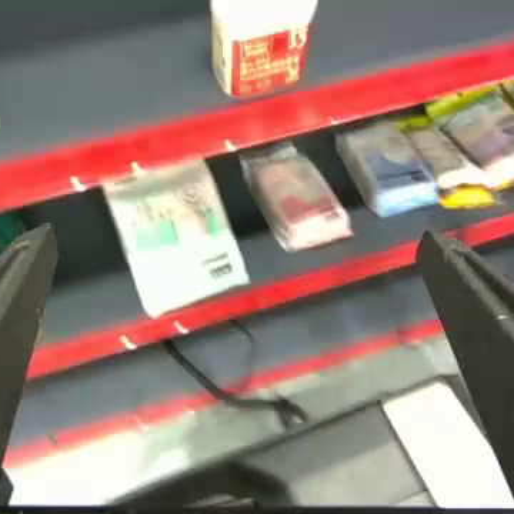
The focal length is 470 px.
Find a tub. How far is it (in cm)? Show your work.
Pixel: (260, 43)
Endpoints: (212, 49), (307, 49)
Size in the image = 307 - 212 = 95 px
Real size ≈ 8.5 cm
Depth = focal length · real size / size in the image = 470 · 8.5 / 95 = 42.1 cm
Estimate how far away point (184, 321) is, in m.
0.76
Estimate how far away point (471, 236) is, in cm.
87.7
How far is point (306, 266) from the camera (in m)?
0.81
